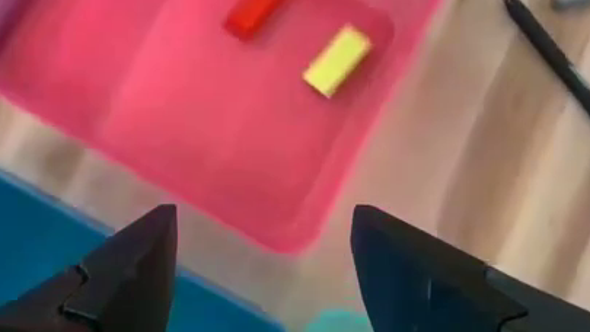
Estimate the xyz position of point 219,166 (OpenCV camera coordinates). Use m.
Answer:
(-0.051, 0.000, 0.308)

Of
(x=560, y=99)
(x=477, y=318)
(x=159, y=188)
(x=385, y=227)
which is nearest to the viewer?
(x=477, y=318)

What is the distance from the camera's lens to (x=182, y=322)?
29.2 cm

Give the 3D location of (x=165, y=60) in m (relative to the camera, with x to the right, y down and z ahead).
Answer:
(-0.090, -0.073, 0.316)

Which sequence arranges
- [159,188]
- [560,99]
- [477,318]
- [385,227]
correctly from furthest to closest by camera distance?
[560,99], [159,188], [385,227], [477,318]

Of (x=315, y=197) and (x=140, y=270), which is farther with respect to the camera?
(x=315, y=197)

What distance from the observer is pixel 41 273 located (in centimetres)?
29.2

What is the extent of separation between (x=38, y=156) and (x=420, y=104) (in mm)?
260

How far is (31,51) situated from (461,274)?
0.329 metres

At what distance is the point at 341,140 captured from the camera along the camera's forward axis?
0.315 metres

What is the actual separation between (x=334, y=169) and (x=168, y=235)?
227mm

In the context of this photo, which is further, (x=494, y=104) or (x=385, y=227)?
(x=494, y=104)

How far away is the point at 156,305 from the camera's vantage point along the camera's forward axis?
0.083 m

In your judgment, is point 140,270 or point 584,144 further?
point 584,144

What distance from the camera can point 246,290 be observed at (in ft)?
0.983

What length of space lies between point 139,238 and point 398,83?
0.267 metres

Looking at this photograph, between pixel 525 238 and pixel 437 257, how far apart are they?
25.8cm

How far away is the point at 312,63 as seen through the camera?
0.321 meters

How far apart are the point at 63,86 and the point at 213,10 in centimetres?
11.8

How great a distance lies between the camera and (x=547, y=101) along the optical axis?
1.067 ft

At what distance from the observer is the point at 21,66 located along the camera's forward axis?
0.308 m

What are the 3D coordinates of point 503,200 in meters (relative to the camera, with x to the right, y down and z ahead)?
(0.128, 0.021, 0.315)

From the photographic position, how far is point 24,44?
0.310 metres
